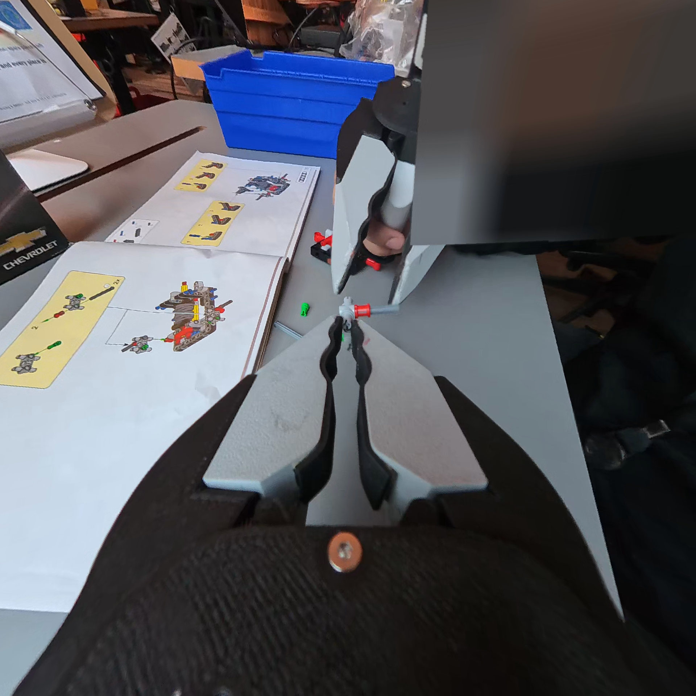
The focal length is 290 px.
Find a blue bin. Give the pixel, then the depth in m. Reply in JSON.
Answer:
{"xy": [297, 102], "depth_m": 0.437}

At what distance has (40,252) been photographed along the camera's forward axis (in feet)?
0.90

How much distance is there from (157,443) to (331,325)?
0.446ft

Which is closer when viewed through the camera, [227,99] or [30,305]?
[30,305]

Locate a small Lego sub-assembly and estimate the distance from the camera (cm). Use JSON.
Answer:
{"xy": [357, 310], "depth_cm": 14.7}

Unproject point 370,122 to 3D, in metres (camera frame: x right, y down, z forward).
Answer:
(0.014, -0.140, 0.182)

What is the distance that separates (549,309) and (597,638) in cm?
158.5

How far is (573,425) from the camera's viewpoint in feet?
0.67

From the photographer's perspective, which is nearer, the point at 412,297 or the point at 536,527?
the point at 536,527

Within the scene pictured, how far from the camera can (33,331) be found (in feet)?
0.72

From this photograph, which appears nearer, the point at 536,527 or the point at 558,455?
the point at 536,527

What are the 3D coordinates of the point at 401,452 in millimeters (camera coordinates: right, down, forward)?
(13, 25, 71)

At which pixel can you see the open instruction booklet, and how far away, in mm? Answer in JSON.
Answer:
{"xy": [150, 339], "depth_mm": 221}

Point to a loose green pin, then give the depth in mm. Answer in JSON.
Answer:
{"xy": [305, 309], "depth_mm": 256}

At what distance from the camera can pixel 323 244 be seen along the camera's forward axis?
298 millimetres

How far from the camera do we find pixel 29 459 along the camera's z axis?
166 millimetres

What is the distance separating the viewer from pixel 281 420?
7.9cm

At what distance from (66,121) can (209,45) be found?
9.146 feet

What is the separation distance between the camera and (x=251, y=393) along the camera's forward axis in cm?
8.8

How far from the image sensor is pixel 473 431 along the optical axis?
7.7 cm

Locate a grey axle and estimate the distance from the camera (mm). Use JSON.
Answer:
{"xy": [288, 330], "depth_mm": 240}

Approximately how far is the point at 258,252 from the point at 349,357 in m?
0.16
